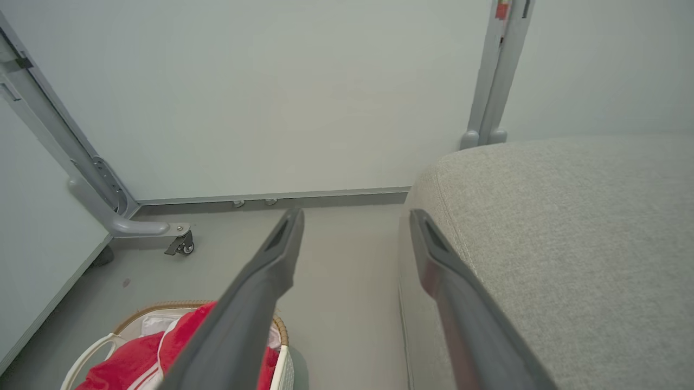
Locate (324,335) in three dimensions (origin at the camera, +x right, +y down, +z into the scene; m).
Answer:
(-0.043, 0.276, 0.518)

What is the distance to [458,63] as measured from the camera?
21.00 inches

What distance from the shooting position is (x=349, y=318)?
0.539 m

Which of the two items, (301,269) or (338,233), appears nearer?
(301,269)

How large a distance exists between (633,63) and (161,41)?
0.957 meters

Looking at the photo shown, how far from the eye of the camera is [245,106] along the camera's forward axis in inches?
23.49

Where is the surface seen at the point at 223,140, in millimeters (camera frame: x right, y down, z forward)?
(-304, -135, 652)

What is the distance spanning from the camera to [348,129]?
2.063 feet

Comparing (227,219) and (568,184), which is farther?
(227,219)

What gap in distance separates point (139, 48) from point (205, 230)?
479 mm

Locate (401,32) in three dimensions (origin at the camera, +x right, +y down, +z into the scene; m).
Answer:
(0.105, -0.310, 0.500)

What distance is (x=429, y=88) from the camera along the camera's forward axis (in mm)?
564

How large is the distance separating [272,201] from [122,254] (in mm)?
441

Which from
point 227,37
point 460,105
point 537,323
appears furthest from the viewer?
point 460,105

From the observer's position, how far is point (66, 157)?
1.888ft

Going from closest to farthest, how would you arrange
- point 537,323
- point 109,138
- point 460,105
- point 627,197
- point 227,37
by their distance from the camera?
1. point 537,323
2. point 627,197
3. point 227,37
4. point 460,105
5. point 109,138

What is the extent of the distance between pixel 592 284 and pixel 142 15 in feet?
2.481

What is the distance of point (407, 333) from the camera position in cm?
36.6

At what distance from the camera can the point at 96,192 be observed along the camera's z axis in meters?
0.627

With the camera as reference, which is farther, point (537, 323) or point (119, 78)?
point (119, 78)

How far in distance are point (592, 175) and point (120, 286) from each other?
94.8cm

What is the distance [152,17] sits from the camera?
483mm

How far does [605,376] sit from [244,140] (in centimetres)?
69.0
